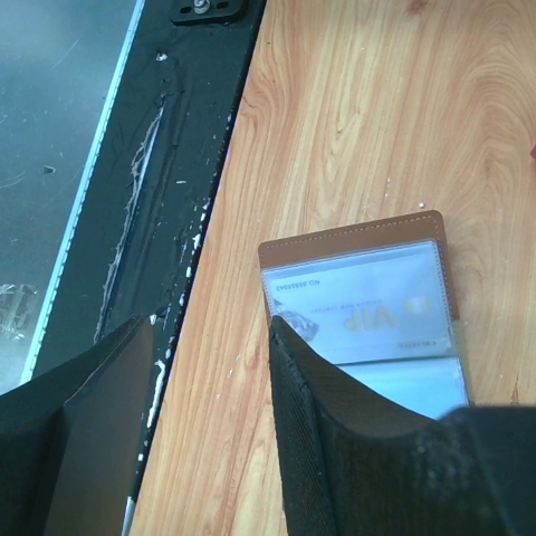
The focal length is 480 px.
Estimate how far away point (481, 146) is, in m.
0.276
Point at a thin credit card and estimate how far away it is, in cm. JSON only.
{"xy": [362, 302], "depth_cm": 25.7}
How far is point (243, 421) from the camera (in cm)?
29.6
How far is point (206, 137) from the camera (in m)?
0.363
